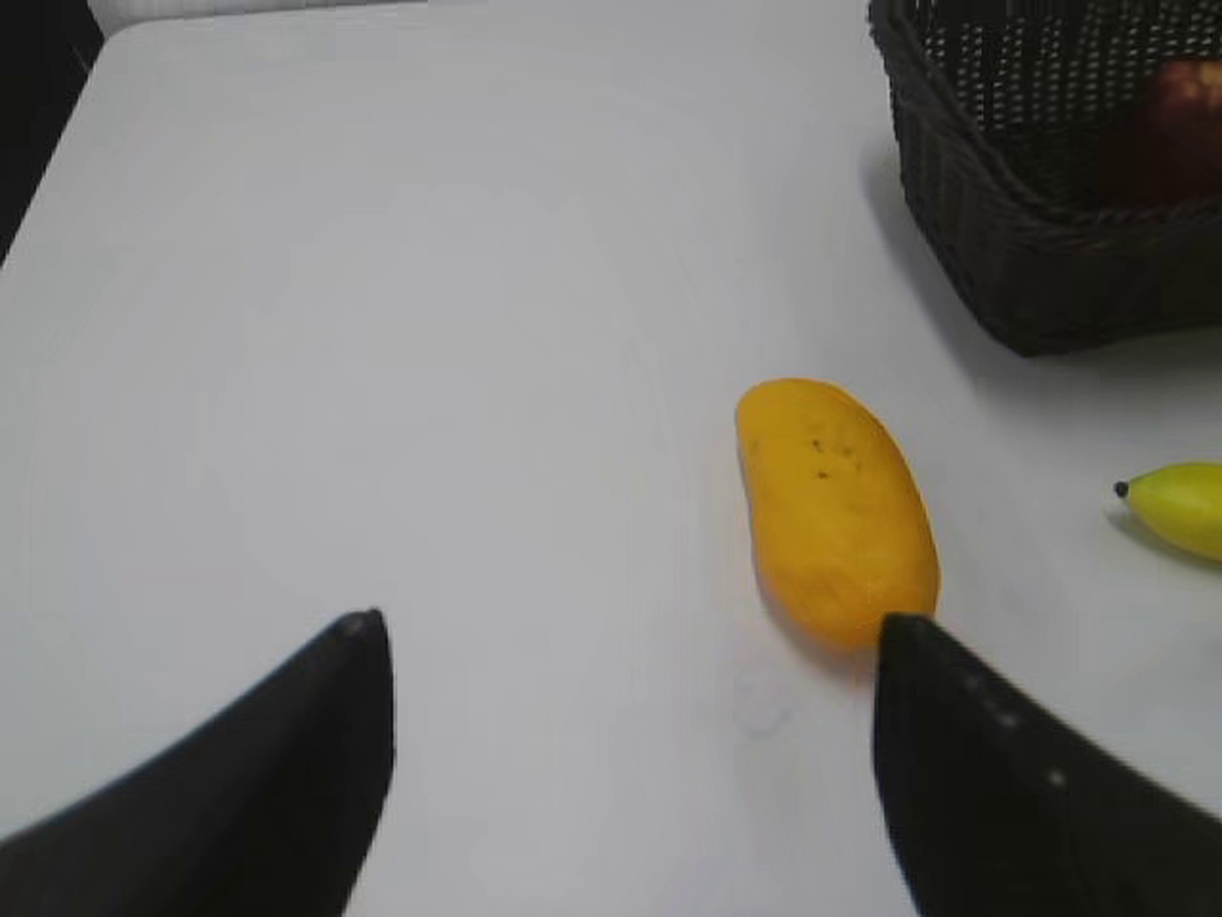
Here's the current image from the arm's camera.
In the real world, the longest dimension of the mango is about 11cm.
From the viewpoint of this photo, the mango is 32cm away.
In reality, the mango is 6cm wide.
